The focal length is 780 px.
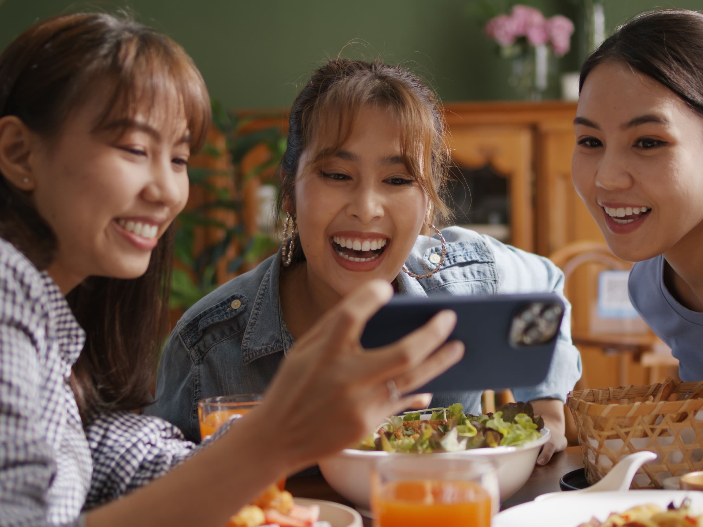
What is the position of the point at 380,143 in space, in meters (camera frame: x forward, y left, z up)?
(1.44, -0.05, 0.22)

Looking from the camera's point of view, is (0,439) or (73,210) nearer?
(0,439)

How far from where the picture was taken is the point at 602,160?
1.34 m

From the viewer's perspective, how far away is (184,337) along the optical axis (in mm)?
1512

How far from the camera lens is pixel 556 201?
380 cm

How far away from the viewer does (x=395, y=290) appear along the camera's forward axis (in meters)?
1.69

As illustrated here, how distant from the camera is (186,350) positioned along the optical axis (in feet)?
4.97

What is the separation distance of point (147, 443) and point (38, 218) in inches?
13.1

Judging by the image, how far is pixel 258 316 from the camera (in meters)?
1.52

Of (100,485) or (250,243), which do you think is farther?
(250,243)

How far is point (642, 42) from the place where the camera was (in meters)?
1.33

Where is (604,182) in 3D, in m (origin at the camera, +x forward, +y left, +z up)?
(1.32, -0.43, 0.14)

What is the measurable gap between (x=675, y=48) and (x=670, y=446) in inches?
27.1

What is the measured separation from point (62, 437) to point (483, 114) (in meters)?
3.18

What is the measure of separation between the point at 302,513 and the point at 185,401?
692 millimetres

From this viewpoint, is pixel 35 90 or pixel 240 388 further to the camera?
pixel 240 388

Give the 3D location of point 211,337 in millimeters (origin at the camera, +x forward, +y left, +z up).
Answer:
(1513, 269, -142)

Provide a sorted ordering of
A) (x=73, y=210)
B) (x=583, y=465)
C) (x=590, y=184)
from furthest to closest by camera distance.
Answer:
(x=590, y=184) > (x=583, y=465) > (x=73, y=210)

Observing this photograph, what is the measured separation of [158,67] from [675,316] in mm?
993

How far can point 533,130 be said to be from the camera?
12.6 ft

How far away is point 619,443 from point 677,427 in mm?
76

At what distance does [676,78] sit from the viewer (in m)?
1.28

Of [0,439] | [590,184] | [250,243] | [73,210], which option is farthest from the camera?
[250,243]
